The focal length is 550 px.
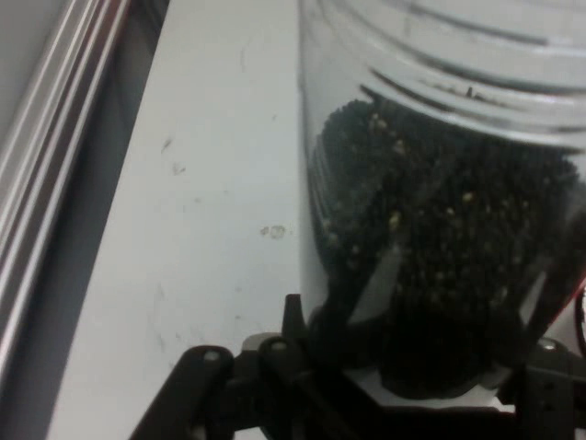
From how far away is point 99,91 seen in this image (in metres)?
0.740

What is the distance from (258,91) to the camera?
1.754ft

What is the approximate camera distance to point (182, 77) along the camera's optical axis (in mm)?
573

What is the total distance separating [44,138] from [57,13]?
0.719ft

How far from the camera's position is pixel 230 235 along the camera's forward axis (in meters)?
0.448

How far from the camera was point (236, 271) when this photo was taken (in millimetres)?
428

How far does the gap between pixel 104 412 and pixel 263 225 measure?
0.177m

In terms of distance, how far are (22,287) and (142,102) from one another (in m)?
0.219

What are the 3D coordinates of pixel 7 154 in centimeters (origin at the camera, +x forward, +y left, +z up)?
(61.5, 31.2, 7.2)

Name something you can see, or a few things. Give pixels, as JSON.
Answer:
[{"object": "jar", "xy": [442, 210]}]

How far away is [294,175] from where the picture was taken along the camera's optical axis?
1.530 feet

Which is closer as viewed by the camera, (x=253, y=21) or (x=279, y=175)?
(x=279, y=175)

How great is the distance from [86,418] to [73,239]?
0.310 meters

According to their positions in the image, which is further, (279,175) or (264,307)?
(279,175)

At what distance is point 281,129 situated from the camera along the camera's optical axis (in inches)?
19.65

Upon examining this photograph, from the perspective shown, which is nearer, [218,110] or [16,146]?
[218,110]

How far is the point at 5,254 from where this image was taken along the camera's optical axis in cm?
55.0

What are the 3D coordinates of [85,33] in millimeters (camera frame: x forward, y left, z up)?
(733, 271, 243)
